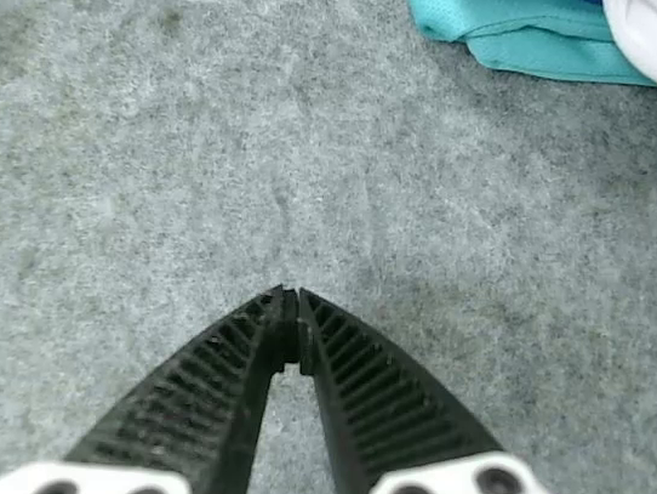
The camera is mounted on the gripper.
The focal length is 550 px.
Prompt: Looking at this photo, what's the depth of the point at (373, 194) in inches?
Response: 6.2

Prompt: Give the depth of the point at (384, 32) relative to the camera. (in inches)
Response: 6.5

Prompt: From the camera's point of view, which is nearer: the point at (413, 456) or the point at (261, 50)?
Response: point at (413, 456)

